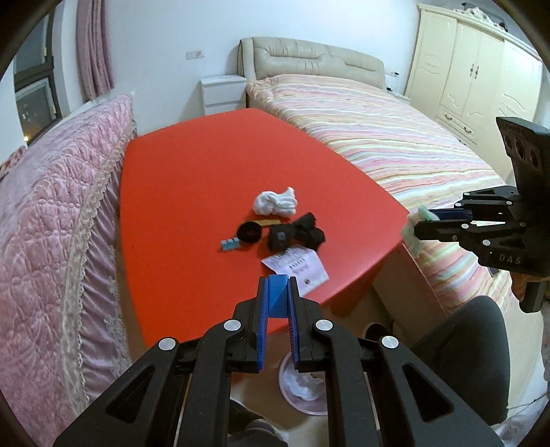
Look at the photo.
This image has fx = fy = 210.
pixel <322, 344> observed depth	7.2 centimeters
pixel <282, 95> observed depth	113.0 centimeters
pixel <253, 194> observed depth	38.6 centimeters
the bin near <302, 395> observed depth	50.4 centimeters
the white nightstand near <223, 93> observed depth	135.3 centimeters
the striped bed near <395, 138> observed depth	83.5 centimeters
